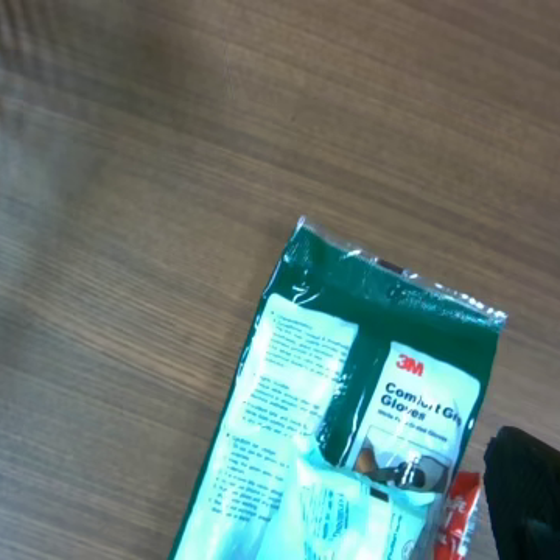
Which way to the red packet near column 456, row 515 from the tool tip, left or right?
right
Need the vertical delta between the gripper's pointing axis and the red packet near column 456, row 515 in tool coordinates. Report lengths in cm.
down 14.4
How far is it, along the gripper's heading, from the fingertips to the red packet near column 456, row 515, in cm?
10.4
